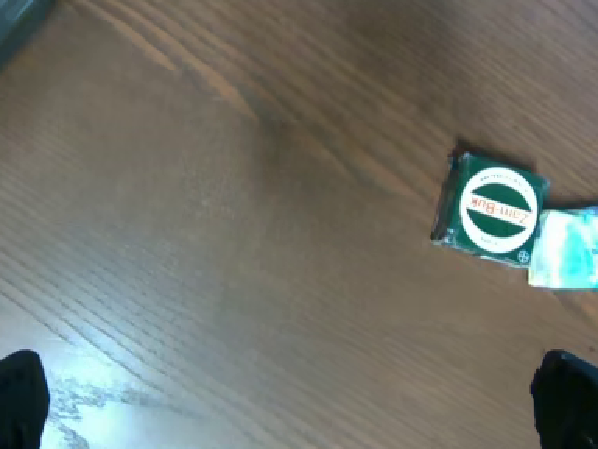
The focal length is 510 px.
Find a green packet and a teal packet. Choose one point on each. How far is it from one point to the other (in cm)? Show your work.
Green packet: pixel (491, 194), depth: about 33.1 cm
Teal packet: pixel (587, 256), depth: about 33.2 cm
Offset across the image: about 7.7 cm
Depth offset = 33.2 - 33.1 = 0.1 cm
Total distance = sqrt(offset across the image^2 + depth offset^2) = sqrt(7.7^2 + 0.1^2) = 7.7 cm
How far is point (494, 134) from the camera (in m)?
0.365
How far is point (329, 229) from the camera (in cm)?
34.2
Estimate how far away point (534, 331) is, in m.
0.357
